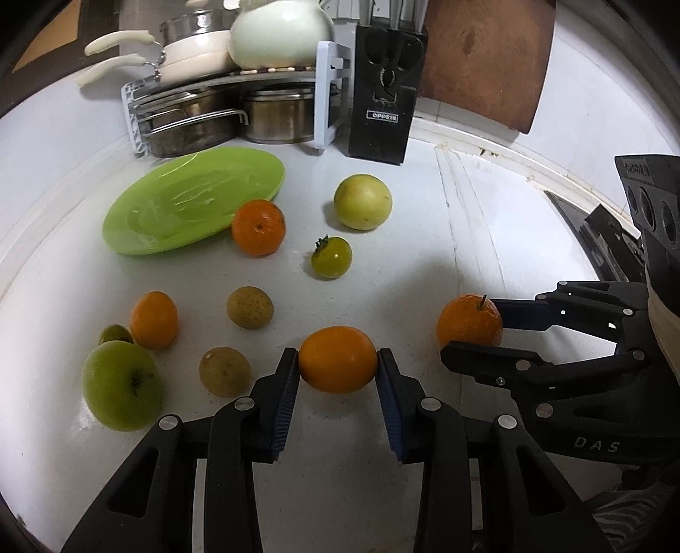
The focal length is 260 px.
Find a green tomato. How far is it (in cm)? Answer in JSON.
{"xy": [332, 257], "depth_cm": 17.3}
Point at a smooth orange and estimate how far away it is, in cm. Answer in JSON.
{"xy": [338, 360], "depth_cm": 10.6}
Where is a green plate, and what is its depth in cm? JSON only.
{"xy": [187, 202], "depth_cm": 24.4}
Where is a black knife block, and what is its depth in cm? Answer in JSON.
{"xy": [385, 92], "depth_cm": 26.7}
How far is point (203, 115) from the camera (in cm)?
30.9
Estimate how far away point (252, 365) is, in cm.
14.3
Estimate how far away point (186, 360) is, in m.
0.14
